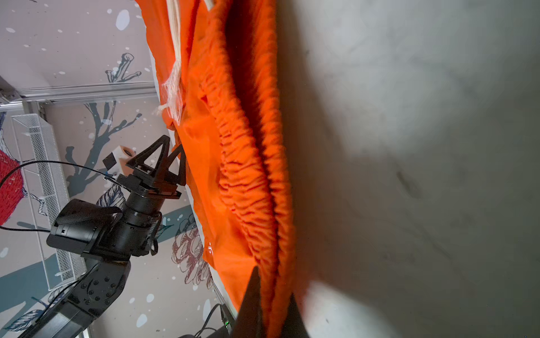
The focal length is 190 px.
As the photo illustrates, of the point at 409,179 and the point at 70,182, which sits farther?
the point at 70,182

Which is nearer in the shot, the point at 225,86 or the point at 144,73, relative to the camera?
the point at 225,86

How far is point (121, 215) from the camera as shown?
327 mm

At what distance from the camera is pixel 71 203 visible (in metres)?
0.302

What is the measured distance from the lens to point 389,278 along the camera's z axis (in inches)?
2.51

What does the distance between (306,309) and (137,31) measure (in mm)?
735

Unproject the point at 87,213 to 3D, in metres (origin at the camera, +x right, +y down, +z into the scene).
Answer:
(-0.295, 0.067, 0.304)

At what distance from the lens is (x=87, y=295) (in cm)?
29.1

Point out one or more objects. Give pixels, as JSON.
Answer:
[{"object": "waistband", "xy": [251, 175]}]

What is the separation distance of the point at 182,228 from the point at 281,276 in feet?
2.460

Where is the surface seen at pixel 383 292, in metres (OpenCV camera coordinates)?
(0.040, 0.041, 0.068)

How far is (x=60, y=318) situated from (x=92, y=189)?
0.472m

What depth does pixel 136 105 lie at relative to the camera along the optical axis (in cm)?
73.2

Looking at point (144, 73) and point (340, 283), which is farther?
point (144, 73)

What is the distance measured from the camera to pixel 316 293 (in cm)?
10.5

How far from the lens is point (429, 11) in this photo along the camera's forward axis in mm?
38

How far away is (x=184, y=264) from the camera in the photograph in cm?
70.2

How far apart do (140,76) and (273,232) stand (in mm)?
853
